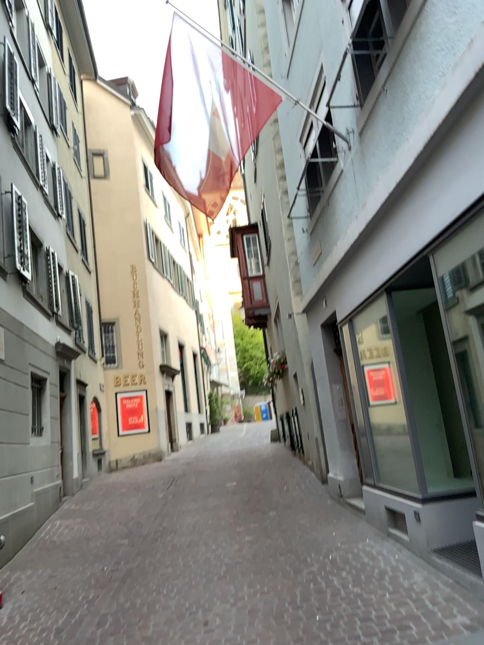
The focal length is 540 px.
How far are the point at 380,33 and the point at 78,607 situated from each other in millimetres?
5315

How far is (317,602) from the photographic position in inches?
157

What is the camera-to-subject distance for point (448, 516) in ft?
14.6

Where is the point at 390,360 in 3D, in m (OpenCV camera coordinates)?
(1.35, 0.36, 4.93)

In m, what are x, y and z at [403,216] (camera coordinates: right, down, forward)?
(1.25, -0.81, 4.21)

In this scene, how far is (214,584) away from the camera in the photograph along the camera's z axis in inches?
183

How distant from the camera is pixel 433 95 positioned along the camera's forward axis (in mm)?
3311

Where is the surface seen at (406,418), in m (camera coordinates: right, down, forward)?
(1.40, 0.84, 4.65)

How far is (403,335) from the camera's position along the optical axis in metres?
4.71

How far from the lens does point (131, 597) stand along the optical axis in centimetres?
466

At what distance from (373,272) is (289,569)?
2743 millimetres

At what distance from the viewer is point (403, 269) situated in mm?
4234

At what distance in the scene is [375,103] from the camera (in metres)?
4.71

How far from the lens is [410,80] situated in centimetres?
381

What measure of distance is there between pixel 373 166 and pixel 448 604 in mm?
3387
